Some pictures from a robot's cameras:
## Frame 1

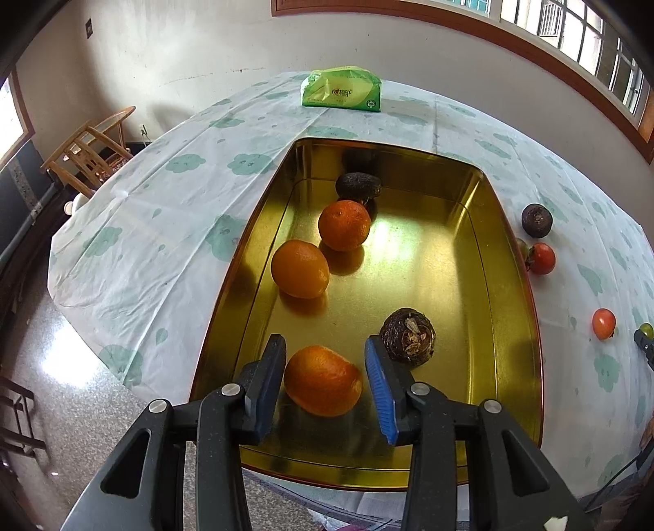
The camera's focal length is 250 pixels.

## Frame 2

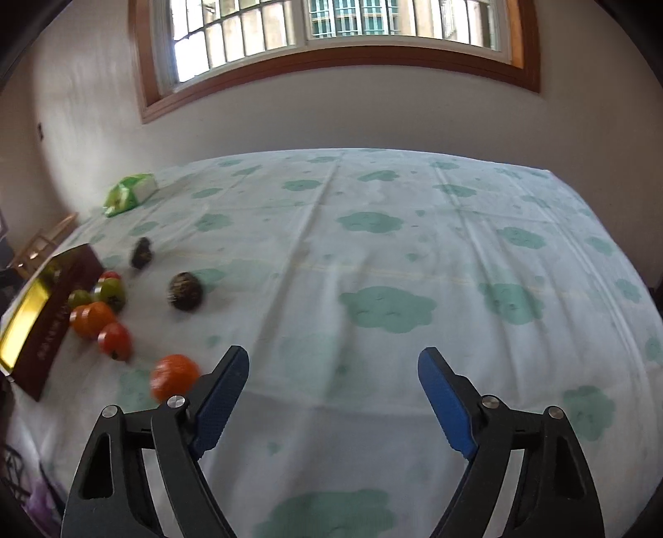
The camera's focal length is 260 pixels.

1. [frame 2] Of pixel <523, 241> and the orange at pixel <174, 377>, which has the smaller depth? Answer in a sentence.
Comparing pixel <523, 241> with the orange at pixel <174, 377>, the nearer to the camera is the orange at pixel <174, 377>.
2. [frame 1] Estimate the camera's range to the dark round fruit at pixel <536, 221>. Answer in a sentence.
The depth of the dark round fruit at pixel <536, 221> is 19.7 centimeters.
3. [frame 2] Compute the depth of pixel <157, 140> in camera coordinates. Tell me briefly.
The distance from the camera to pixel <157, 140> is 83.3 centimeters.
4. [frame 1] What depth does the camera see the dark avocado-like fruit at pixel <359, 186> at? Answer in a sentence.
Along the camera's viewing axis, the dark avocado-like fruit at pixel <359, 186> is 19.7 centimeters out.
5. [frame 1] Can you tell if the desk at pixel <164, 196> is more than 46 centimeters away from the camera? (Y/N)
N
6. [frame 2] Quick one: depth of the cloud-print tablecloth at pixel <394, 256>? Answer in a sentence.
The range from the camera to the cloud-print tablecloth at pixel <394, 256> is 23.0 centimeters.
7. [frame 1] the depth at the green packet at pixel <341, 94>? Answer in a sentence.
The distance between the lens and the green packet at pixel <341, 94> is 33.5 centimeters.
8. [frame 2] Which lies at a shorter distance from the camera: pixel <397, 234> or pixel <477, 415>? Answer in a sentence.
Comparing pixel <397, 234> with pixel <477, 415>, the nearer to the camera is pixel <477, 415>.
